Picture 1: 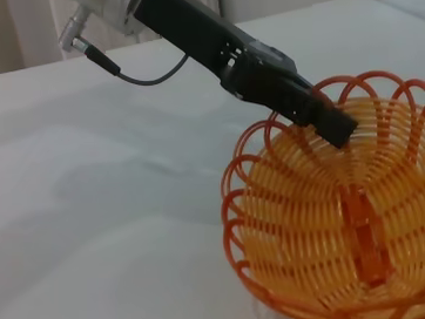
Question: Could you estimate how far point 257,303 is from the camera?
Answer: 38.6cm

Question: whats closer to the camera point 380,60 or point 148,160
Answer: point 148,160

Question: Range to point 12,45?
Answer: 209.0cm

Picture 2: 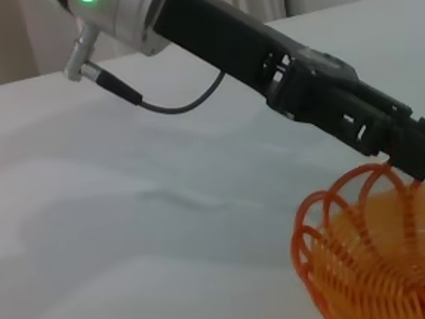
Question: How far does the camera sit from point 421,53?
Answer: 70.8cm

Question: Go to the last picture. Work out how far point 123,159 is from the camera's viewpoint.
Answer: 61.8cm

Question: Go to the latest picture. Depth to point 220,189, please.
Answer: 55.5cm

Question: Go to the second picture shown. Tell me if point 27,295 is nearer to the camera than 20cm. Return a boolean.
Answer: false

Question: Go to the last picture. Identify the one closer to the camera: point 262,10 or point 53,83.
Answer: point 53,83

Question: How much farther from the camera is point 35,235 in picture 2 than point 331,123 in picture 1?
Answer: 16.4cm

